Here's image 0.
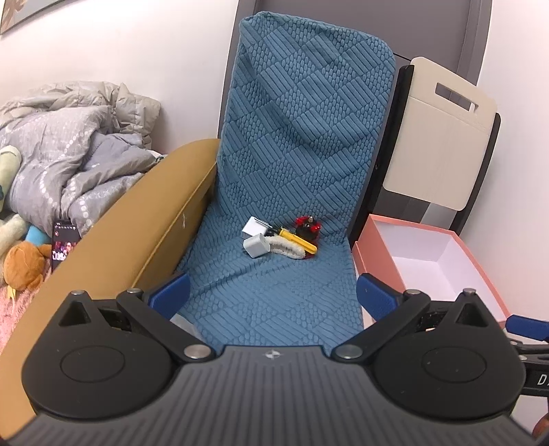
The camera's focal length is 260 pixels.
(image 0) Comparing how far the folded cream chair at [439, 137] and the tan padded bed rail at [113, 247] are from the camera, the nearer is the tan padded bed rail.
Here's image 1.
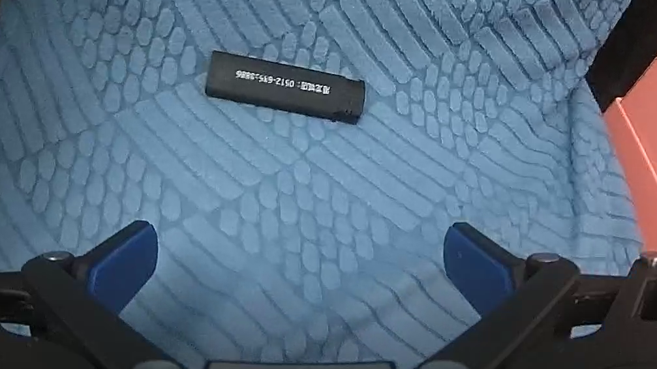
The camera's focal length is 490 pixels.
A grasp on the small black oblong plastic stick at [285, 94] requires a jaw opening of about 0.024 m.
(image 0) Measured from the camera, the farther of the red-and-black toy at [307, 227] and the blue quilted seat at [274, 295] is the red-and-black toy.
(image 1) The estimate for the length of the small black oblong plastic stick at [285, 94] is 0.081 m.
